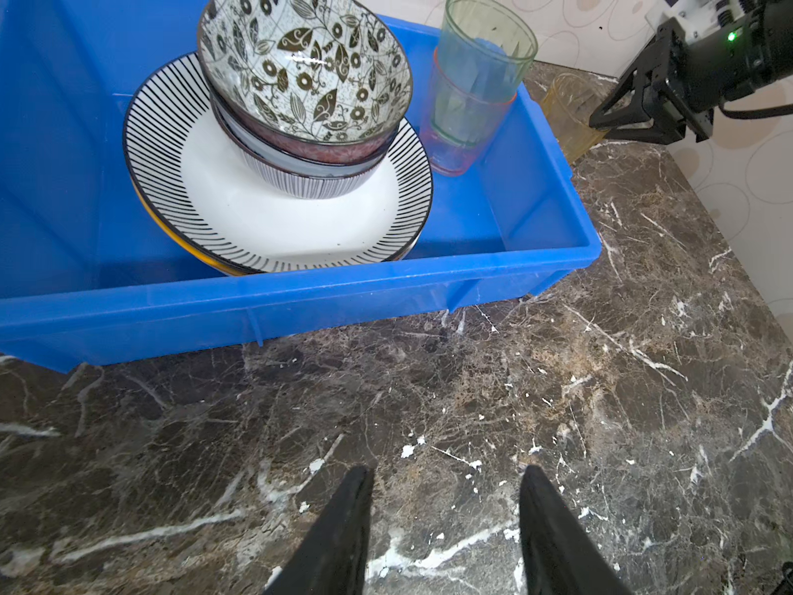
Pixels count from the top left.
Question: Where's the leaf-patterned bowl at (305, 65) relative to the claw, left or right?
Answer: left

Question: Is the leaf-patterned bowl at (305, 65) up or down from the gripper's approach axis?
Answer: up

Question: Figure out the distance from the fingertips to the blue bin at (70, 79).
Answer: approx. 33.7 cm

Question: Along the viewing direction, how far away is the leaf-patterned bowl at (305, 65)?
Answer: approx. 23.9 cm

